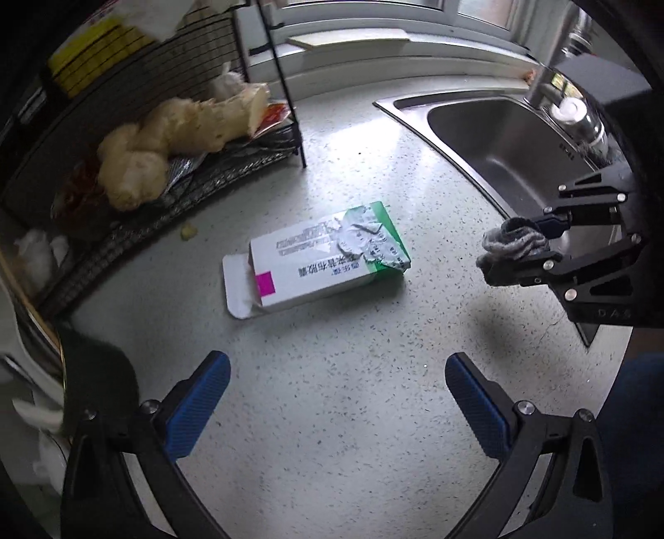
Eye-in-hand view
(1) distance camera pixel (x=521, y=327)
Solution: 18.1 cm
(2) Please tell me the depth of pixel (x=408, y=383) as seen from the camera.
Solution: 17.0 cm
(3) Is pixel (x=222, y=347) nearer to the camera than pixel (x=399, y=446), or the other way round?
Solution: pixel (x=399, y=446)
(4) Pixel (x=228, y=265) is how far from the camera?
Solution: 19.2 cm
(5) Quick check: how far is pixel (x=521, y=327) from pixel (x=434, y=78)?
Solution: 46.5 cm
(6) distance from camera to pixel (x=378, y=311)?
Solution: 19.1 cm
